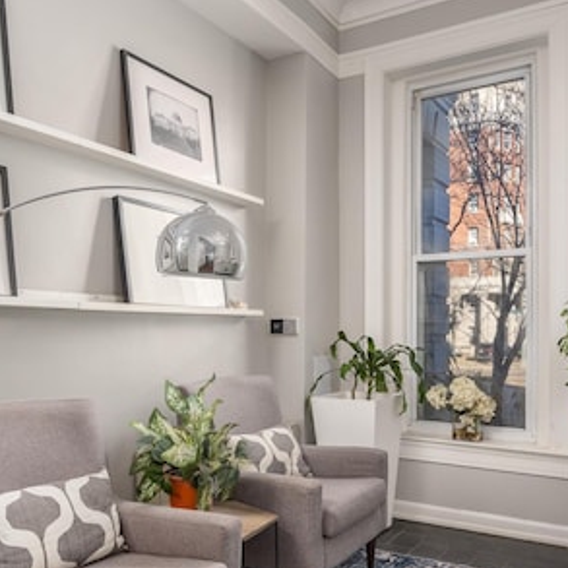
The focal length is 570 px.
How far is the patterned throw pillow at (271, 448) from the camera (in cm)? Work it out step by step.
Edges: (232, 436), (309, 473)
True size ≈ 40.7 cm
Apparent size = sqrt((309 - 232)^2 + (473 - 436)^2) = 85 px
Depth = focal length * true size / apparent size = 570 * 40.7 / 85 = 272.9 cm
